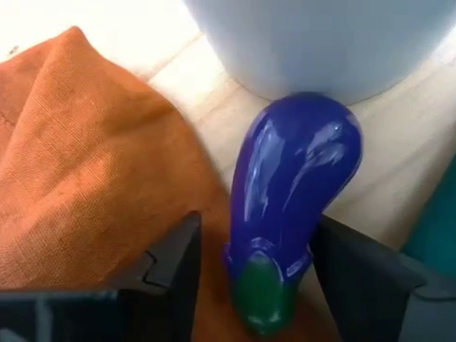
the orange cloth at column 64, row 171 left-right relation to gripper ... left
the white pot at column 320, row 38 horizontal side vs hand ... right
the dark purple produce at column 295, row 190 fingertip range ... 32 mm
